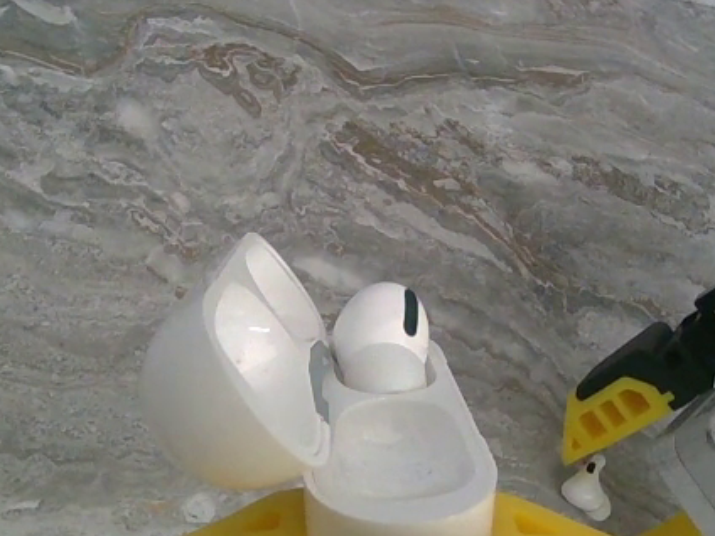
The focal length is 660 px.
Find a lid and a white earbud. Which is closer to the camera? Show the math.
Lid: pixel (236, 366), depth ≈ 6.3 cm
White earbud: pixel (383, 329), depth ≈ 9.3 cm
Compare the depths: 6.3 < 9.3
Closer to the camera: lid
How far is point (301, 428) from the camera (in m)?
0.069
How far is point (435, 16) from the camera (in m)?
0.433
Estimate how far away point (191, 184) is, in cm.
28.9
